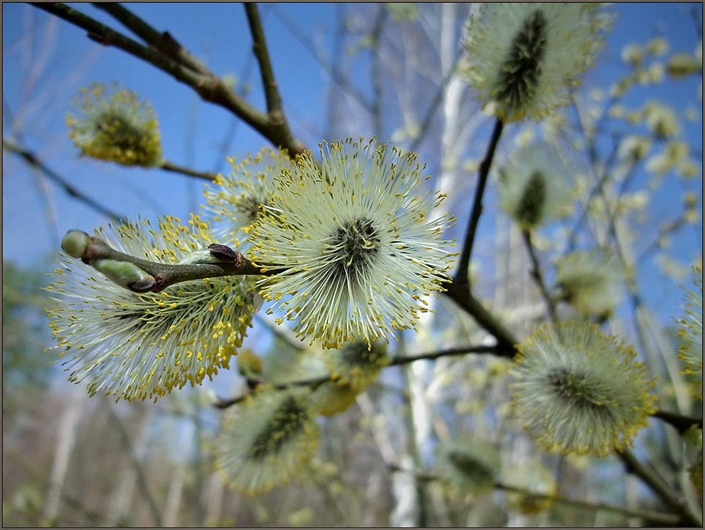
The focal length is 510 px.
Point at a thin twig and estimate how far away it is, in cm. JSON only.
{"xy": [391, 362], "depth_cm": 10.2}
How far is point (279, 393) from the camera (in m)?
0.114
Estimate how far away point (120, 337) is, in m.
0.075
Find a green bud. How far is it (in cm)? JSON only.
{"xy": [125, 275], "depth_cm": 6.0}
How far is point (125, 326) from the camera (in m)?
0.075
